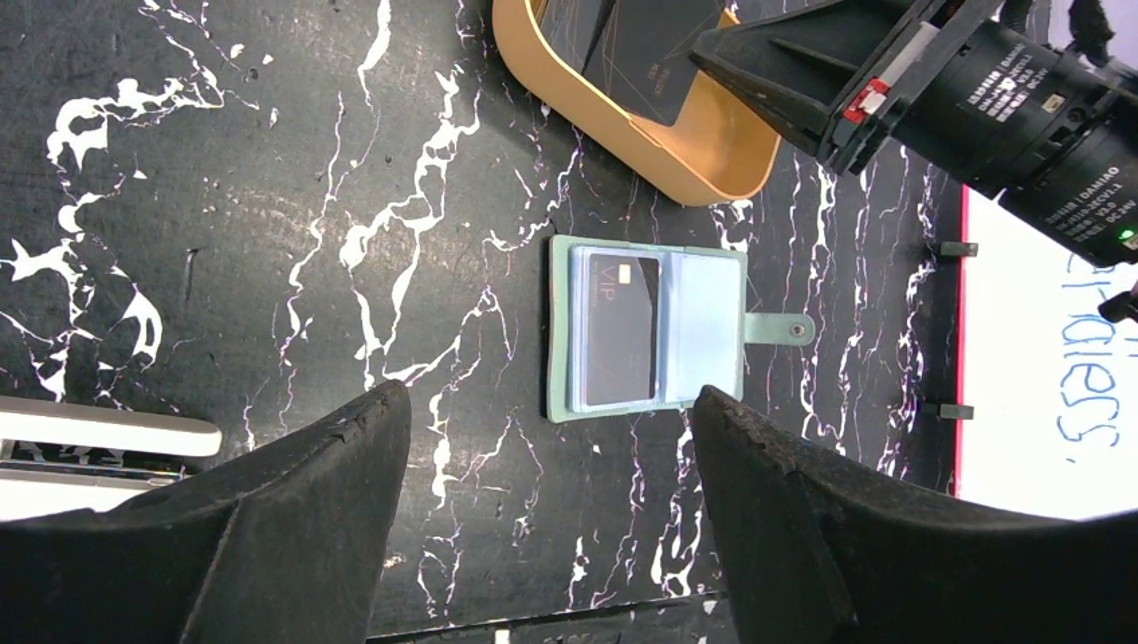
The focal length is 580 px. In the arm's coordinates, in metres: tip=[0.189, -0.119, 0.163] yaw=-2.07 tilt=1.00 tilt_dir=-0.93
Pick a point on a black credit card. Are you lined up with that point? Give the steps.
Black credit card: pixel (622, 275)
Spot straight below the gripper: (378, 361)
Offset right in the picture ≈ 0.136 m
Offset up in the picture ≈ 0.046 m
Picture right, in the arm's axes = (cos(yaw), sin(yaw)) = (cos(-2.07), sin(-2.07)) = (-0.479, -0.878)
Picture up, in the arm's axes = (-sin(yaw), cos(yaw)) = (0.878, -0.479)
Move = offset right × picture right + offset up × picture up = 0.136 × (-0.479, -0.878) + 0.046 × (0.878, -0.479) = (-0.025, -0.141) m
Goal = tip + move = (0.189, -0.119) + (-0.025, -0.141) = (0.164, -0.260) m
Length of the move = √((-0.025)² + (-0.141)²) = 0.143 m
Lined up (within 0.02 m)? 0.143 ≥ 0.02, so no
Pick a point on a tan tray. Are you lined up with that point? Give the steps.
Tan tray: pixel (685, 167)
Spot straight below the gripper: (378, 361)
Offset right in the picture ≈ 0.155 m
Offset up in the picture ≈ 0.105 m
Picture right, in the arm's axes = (cos(yaw), sin(yaw)) = (cos(-2.07), sin(-2.07)) = (-0.479, -0.878)
Picture up, in the arm's axes = (-sin(yaw), cos(yaw)) = (0.878, -0.479)
Move = offset right × picture right + offset up × picture up = 0.155 × (-0.479, -0.878) + 0.105 × (0.878, -0.479) = (0.018, -0.186) m
Goal = tip + move = (0.189, -0.119) + (0.018, -0.186) = (0.207, -0.305) m
Length of the move = √(0.018² + (-0.186)²) = 0.187 m
Lined up (within 0.02 m)? 0.187 ≥ 0.02, so no
